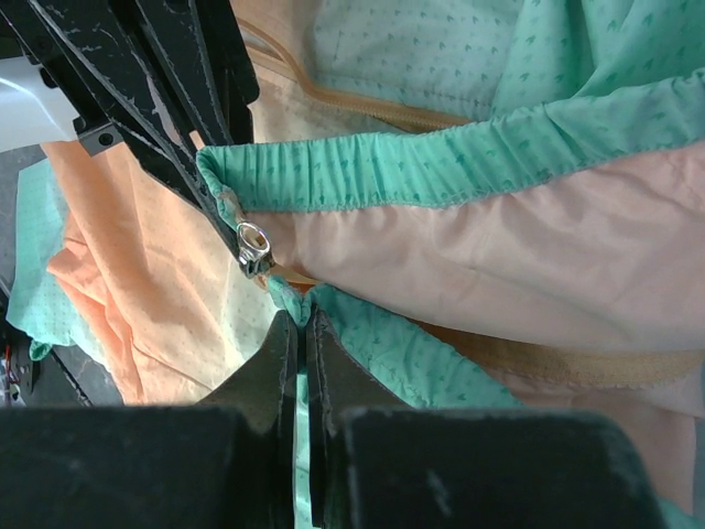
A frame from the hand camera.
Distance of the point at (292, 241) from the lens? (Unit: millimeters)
Close to 151 millimeters.

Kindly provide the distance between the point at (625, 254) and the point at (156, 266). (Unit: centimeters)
Roughly 29.0 centimeters in a straight line.

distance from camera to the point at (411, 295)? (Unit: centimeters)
Close to 15.0 centimeters.

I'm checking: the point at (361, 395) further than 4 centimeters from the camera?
yes

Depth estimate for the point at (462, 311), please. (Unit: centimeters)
Somewhere near 14.7 centimeters.

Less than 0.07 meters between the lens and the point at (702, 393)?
no

